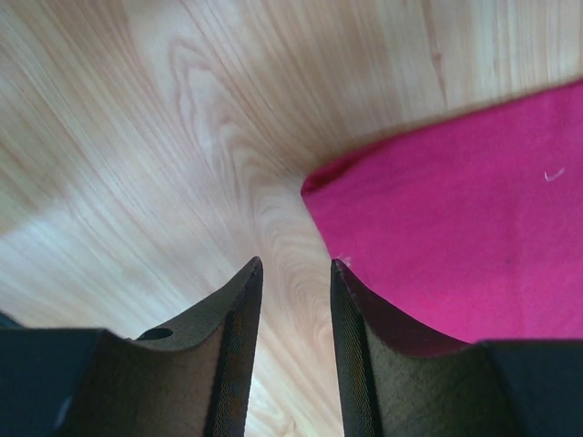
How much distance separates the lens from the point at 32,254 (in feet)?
0.57

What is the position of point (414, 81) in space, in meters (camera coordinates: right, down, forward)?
(0.044, -0.052, 0.132)

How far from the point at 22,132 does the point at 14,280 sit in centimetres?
9.1

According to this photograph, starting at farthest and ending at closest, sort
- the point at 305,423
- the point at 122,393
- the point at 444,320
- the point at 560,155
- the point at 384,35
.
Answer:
the point at 305,423 → the point at 444,320 → the point at 560,155 → the point at 384,35 → the point at 122,393

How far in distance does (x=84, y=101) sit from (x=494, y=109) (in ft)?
0.52

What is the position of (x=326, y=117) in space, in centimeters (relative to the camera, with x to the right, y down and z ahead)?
(1.1, -4.0, 13.9)

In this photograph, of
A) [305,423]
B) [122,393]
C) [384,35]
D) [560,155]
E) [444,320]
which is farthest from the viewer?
[305,423]

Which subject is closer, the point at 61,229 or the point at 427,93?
the point at 427,93

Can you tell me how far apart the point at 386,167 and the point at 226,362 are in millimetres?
107

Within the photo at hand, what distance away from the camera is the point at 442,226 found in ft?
0.57

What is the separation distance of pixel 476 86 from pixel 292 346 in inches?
7.08

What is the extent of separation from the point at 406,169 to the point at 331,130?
0.126 ft

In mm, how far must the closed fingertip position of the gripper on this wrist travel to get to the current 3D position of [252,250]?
38

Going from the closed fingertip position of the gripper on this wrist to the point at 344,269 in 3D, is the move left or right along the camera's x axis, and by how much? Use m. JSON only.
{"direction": "right", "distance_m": 0.018}

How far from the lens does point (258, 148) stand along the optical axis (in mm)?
146

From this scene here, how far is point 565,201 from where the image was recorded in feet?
0.56

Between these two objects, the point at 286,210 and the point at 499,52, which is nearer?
the point at 499,52

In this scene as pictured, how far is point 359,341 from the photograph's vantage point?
0.08 m

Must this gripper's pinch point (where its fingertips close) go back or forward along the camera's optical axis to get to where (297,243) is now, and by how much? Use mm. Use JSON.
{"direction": "forward", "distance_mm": 29}

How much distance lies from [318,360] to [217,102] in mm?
184

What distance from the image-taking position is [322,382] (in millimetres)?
263

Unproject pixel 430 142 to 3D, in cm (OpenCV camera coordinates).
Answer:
(5.5, -3.3, 14.6)

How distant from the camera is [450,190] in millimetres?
162

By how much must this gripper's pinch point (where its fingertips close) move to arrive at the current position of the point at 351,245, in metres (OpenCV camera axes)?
(0.028, -0.008, 0.030)

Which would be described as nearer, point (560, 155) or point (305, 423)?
point (560, 155)

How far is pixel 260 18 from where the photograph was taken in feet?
0.38

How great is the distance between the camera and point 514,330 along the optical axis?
23.4 cm
